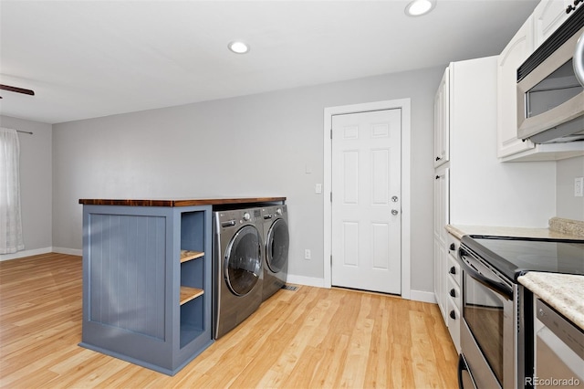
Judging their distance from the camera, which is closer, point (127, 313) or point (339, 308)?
point (127, 313)

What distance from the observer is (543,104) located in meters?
1.24

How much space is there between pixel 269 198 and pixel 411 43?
1.91 meters

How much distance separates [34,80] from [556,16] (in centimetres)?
456

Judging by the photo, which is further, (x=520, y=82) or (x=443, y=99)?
(x=443, y=99)

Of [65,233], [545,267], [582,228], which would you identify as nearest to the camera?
[545,267]

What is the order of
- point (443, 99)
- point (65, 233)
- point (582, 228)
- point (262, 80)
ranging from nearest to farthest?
point (582, 228), point (443, 99), point (262, 80), point (65, 233)

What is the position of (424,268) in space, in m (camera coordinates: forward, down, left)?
(2.72, 0.75, -1.34)

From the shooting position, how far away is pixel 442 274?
219cm

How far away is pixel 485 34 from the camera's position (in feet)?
7.04

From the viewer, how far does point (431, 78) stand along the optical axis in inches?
107

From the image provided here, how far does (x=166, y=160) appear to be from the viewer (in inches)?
161

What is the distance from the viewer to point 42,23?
6.59ft

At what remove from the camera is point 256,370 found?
1.65 meters

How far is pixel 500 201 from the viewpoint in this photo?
1.90 meters

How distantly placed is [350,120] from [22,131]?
5496 mm

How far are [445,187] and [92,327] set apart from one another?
272cm

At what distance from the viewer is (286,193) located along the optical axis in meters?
3.29

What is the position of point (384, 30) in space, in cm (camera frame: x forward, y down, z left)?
(210, -128, -72)

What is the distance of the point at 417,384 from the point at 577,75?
1606 millimetres

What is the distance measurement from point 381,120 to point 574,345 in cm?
258

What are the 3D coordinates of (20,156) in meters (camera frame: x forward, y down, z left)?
(4.59, -0.64, 4.61)
